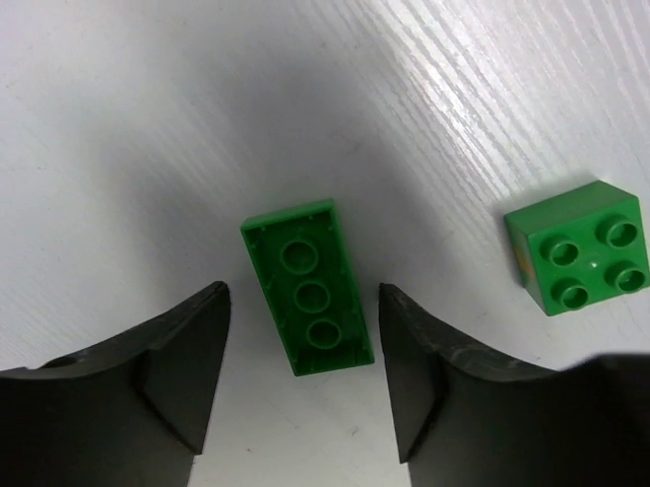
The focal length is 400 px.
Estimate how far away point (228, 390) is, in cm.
17.7
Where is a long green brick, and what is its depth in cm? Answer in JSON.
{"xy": [308, 288], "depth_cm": 14.3}
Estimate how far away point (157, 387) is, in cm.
8.3
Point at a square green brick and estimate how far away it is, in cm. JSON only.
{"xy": [580, 262], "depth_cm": 12.2}
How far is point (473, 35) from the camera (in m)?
0.12
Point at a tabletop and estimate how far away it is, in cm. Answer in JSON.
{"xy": [122, 122], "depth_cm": 13.4}
